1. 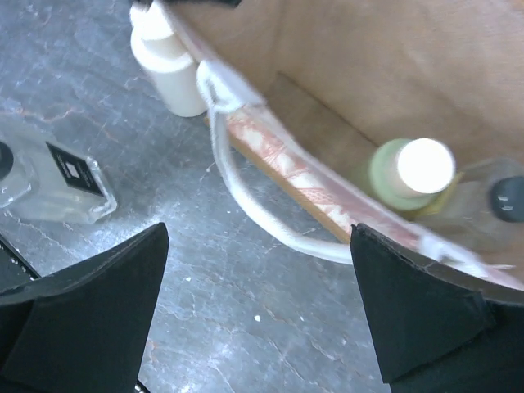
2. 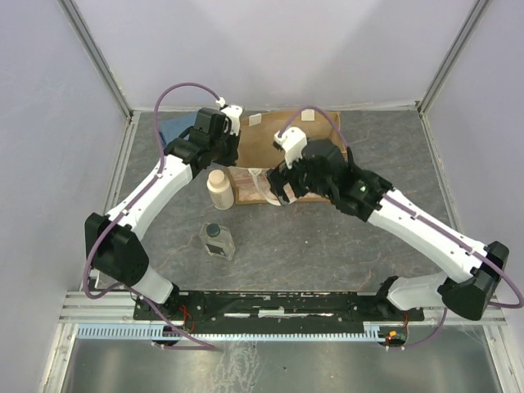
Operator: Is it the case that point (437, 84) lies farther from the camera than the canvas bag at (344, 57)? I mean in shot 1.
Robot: no
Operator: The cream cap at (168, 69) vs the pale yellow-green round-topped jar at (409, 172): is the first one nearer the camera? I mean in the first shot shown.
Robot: no
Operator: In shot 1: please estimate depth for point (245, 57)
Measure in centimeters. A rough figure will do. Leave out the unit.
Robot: 32
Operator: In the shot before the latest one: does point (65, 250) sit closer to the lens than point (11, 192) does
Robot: no
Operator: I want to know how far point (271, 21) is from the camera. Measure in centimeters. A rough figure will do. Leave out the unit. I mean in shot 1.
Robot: 31
